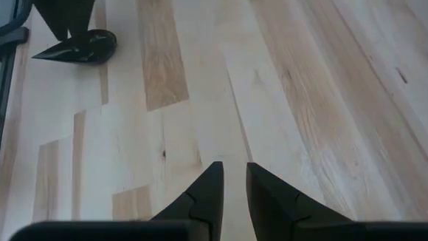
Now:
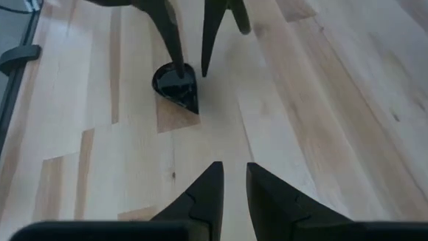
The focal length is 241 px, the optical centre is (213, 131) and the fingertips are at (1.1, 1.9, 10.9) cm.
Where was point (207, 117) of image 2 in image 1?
[196, 92]
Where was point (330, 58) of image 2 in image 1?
[329, 10]
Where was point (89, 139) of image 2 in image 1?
[81, 121]
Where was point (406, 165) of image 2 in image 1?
[412, 130]
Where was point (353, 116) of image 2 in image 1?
[353, 79]
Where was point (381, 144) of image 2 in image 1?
[385, 109]
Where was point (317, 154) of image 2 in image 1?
[313, 124]
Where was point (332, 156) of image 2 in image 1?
[329, 125]
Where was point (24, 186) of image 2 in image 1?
[24, 171]
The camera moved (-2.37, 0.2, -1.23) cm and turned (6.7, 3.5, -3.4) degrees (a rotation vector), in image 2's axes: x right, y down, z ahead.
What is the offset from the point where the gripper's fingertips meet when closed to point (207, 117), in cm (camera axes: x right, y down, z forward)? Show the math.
Same point in image 1: (196, 92)
Lens distortion: small
Corrected for the turn = (196, 92) rotated by (-6.7, -3.5, 3.4) degrees = (183, 119)
Parallax in x = 183 - 207 = -24 px
Pixels from centre = 183 - 213 = -30 px
Depth = (focal length * move right - pixels from centre * move ahead) / parallax = (241 * (-2.37) - (-30) * (-1.23)) / (-24) = (-571.17 - 36.9) / (-24) = -608.07 / (-24) = 25.3 cm
Right of the camera = (x - centre x) * depth / focal length = (207 - 213) * 25.3 / 241 = -0.6 cm
Down from the camera = (y - centre y) * depth / focal length = (117 - 131) * 25.3 / 241 = -1.5 cm
Offset = (right, down, depth) - fingertips = (-0.6, -1.5, 25.3) - (1.1, 1.9, 10.9) = (-1.7, -3.4, 14.4) cm
Between the fingers? no
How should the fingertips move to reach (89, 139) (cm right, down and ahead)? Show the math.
Same point in image 1: (81, 121)
Lens distortion: small
Corrected for the turn = (81, 121) rotated by (-6.7, -3.5, 3.4) degrees = (61, 141)
Parallax in x = 61 - 89 = -28 px
Pixels from centre = 61 - 213 = -152 px
Depth = (focal length * move right - pixels from centre * move ahead) / parallax = (241 * (-2.37) - (-152) * (-1.23)) / (-28) = (-571.17 - 186.96) / (-28) = -758.13 / (-28) = 27.1 cm
Right of the camera = (x - centre x) * depth / focal length = (89 - 213) * 27.1 / 241 = -13.9 cm
Down from the camera = (y - centre y) * depth / focal length = (139 - 131) * 27.1 / 241 = 0.9 cm
Offset = (right, down, depth) - fingertips = (-13.9, 0.9, 27.1) - (1.1, 1.9, 10.9) = (-15.0, -1.0, 16.2) cm
Between the fingers? no
